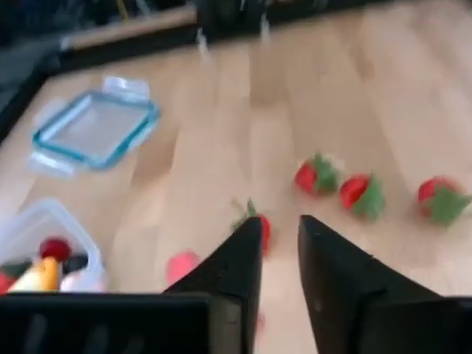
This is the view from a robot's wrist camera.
As the camera sees it, on which side, right or left, is the strawberry @ <362, 189> free to be touched without a sideways swipe also catching the red cherry @ <53, 247>? Answer: Right
If the robot clears objects from left to right in the image, which does it pick first, the red pepper @ <6, 274> or the strawberry @ <362, 189>? Answer: The red pepper
